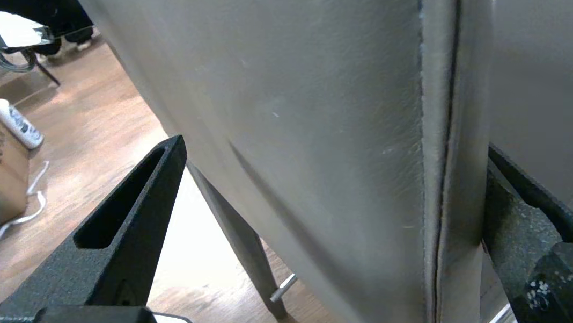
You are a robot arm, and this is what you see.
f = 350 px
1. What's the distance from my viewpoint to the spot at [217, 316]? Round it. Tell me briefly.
Looks like 0.8 metres.
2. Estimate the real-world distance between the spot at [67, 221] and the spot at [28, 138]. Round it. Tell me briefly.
Looks like 0.6 metres.
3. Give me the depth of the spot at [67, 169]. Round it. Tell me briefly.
Looks like 1.4 metres.
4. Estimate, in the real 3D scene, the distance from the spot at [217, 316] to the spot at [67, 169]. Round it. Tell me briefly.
Around 1.0 metres.
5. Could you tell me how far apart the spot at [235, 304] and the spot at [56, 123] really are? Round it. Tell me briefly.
roughly 1.5 metres
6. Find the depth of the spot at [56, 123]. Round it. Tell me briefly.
The depth is 1.7 metres.
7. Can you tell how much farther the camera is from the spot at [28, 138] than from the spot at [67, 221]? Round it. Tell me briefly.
I'd say 0.4 metres.
